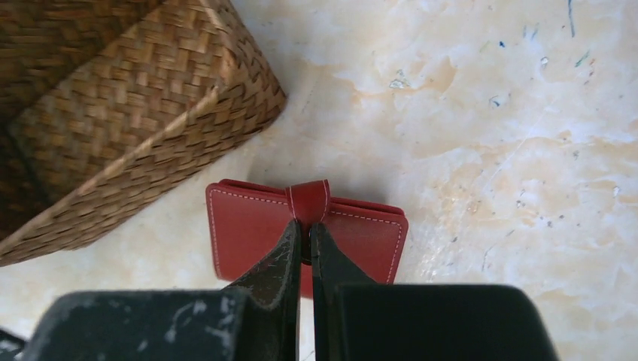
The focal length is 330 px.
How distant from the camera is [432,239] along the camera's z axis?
199mm

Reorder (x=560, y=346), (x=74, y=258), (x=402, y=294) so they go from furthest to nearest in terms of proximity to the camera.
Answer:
1. (x=74, y=258)
2. (x=560, y=346)
3. (x=402, y=294)

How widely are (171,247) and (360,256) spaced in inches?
5.27

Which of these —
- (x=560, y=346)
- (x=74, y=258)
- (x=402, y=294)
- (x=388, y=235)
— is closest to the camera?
(x=402, y=294)

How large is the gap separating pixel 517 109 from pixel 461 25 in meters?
0.059

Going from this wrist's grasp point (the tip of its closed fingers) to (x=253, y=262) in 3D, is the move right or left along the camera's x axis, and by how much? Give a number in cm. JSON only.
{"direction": "left", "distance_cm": 3.4}

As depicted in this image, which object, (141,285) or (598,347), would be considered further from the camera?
(141,285)

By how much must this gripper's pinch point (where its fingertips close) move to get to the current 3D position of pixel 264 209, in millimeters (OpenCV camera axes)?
(-25, -6, 21)

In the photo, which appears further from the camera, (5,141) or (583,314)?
(5,141)

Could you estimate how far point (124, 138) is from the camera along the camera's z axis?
224 millimetres

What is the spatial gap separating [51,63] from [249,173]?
14.6 centimetres

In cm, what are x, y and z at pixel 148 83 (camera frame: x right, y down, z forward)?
(-11.6, -6.7, 21.9)

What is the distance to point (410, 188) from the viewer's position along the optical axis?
199mm

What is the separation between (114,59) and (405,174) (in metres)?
0.210

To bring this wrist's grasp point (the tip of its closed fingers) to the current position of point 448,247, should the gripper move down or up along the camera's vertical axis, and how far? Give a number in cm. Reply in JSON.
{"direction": "down", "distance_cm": 1.9}

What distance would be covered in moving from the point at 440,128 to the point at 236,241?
137mm

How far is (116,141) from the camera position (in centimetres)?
22.5

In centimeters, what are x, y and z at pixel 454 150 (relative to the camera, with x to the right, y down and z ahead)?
(8.1, -2.0, 19.4)

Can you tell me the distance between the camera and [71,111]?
0.750 feet

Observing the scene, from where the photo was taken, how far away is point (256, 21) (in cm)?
20.7

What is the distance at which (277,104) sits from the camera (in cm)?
19.7

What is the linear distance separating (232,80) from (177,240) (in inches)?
5.35

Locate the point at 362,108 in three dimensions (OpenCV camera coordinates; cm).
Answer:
(2.6, -4.6, 20.1)

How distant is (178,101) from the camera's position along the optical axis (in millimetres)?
217

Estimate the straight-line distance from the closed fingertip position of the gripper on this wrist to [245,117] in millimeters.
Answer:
70

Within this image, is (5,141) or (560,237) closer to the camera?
(560,237)

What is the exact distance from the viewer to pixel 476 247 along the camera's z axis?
19.5 cm
